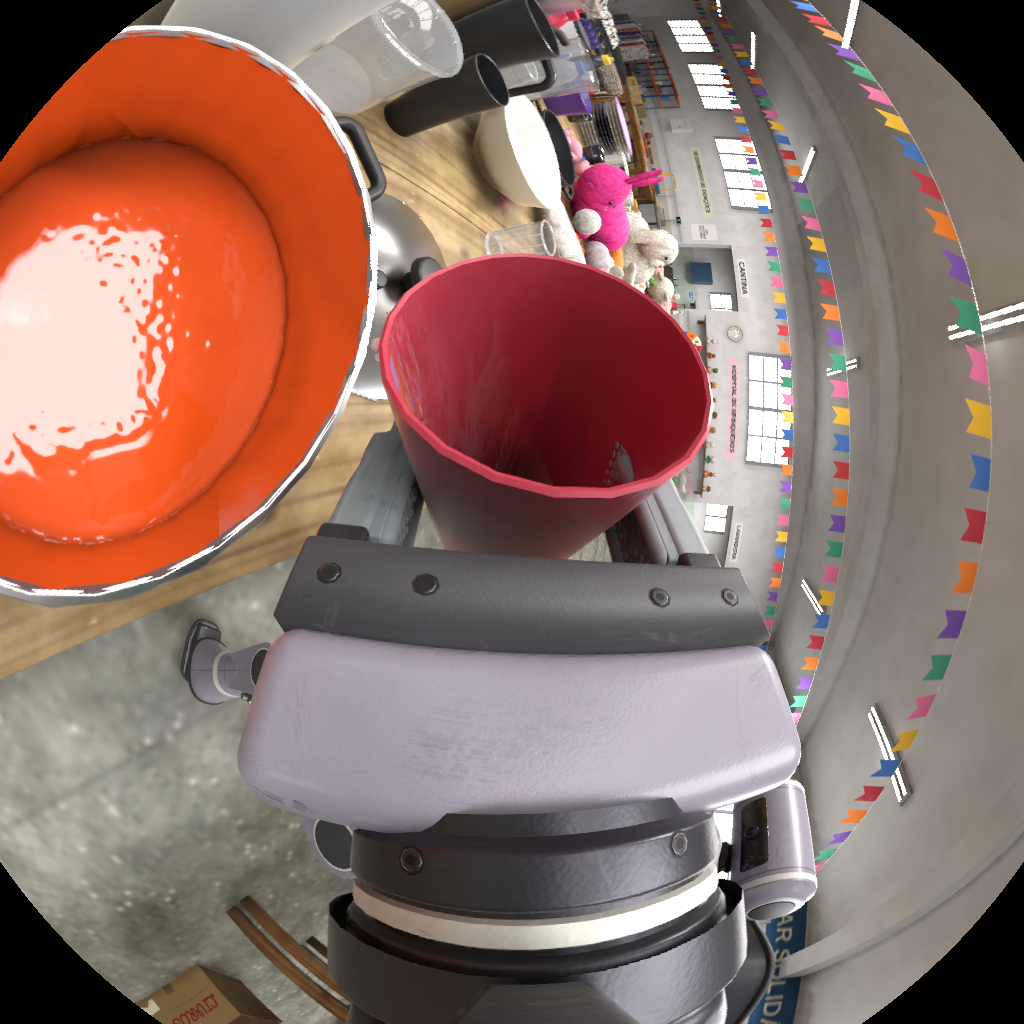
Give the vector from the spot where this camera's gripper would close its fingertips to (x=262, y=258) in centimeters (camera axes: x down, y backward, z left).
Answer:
(-12.5, -0.5, 15.5)

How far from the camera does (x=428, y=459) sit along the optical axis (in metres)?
0.072

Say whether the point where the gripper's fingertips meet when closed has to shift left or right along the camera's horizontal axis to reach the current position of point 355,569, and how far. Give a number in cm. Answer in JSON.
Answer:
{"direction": "left", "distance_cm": 3.0}

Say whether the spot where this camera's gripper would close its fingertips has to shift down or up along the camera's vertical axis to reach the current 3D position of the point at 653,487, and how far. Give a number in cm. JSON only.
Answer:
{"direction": "down", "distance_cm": 2.6}

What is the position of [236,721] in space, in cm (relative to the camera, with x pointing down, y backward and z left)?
(65.8, -81.7, 86.5)

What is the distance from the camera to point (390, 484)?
0.096 metres

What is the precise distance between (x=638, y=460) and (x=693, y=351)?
4.0 cm

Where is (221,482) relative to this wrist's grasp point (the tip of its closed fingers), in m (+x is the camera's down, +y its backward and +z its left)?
(0.015, -0.005, 0.156)

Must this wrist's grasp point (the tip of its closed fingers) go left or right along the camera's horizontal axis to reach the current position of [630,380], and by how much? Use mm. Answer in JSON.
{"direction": "right", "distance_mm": 38}

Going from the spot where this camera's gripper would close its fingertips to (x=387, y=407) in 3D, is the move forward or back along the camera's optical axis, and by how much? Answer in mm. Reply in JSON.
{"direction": "forward", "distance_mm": 209}

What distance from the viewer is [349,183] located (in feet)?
0.407

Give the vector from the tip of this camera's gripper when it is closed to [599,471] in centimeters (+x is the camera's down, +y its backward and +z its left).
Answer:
(1.4, 0.2, -3.3)

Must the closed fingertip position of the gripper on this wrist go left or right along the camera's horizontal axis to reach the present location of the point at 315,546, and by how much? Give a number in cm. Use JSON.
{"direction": "left", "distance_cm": 3.9}

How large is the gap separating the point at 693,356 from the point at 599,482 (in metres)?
0.070

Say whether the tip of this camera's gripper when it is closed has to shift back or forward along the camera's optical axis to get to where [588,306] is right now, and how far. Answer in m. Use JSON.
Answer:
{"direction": "back", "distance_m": 0.043}

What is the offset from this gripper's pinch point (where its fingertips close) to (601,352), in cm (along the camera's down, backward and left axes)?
(-2.5, 3.1, -2.9)

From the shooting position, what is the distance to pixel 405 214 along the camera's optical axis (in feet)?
0.975

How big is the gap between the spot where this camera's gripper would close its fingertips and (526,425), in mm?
19

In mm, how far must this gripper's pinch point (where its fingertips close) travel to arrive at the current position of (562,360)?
36

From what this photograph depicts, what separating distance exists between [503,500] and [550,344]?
83 millimetres
